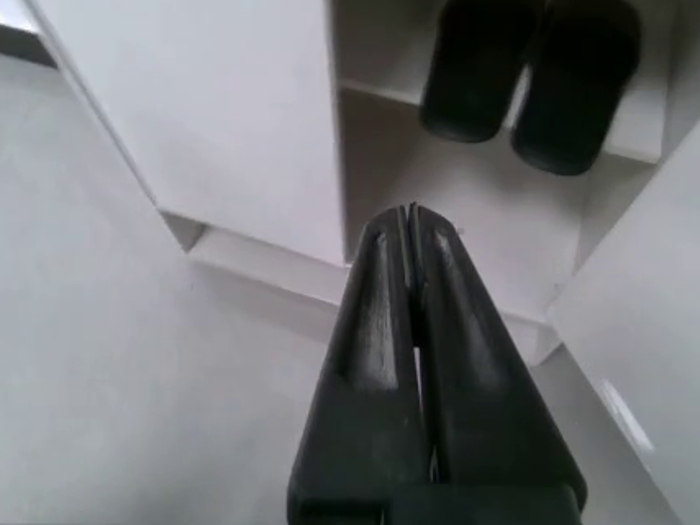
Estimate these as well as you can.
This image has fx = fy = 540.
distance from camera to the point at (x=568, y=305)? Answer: 610 mm.
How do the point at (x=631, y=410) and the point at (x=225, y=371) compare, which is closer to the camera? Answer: The point at (x=631, y=410).
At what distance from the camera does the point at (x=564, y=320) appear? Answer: 630 mm.
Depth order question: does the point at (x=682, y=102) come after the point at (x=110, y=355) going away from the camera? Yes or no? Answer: No.
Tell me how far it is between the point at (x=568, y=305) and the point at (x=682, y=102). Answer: 250 mm.
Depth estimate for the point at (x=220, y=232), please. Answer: 868 mm.
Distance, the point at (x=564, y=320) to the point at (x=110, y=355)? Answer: 658 mm.
